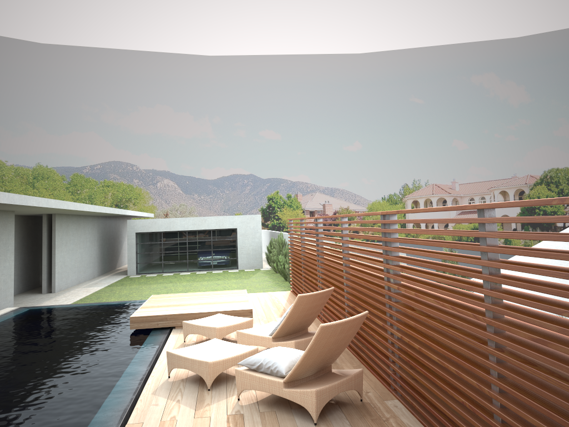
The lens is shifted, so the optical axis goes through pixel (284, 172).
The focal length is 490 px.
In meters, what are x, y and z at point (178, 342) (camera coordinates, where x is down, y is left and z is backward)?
(2.47, 1.55, -7.15)

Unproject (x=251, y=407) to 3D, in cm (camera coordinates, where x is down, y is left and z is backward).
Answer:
(216, 30, -451)

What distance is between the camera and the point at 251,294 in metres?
11.5

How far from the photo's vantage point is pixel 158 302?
31.0 feet

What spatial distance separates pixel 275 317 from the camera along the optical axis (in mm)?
8666

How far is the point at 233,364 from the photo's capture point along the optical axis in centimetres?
523

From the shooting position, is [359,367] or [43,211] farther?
[43,211]

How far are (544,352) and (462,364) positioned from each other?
0.87 meters

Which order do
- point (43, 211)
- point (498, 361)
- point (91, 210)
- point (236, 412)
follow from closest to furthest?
point (498, 361) < point (236, 412) < point (43, 211) < point (91, 210)

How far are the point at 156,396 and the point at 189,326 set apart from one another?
2147 mm

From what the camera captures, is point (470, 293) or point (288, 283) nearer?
point (470, 293)

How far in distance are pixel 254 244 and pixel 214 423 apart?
70.2 feet

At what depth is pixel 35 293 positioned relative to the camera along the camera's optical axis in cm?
1869

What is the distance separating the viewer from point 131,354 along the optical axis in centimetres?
657

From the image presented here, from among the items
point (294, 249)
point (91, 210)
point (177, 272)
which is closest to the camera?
point (294, 249)

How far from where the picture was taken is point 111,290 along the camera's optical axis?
1868cm

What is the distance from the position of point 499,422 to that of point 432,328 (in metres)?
1.01

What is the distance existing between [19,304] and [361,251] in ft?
46.9

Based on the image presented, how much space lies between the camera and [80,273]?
2180cm

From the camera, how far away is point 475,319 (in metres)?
3.31

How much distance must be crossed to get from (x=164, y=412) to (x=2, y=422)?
1.45 metres

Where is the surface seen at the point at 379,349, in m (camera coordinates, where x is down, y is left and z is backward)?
(1.89, -1.01, -5.24)
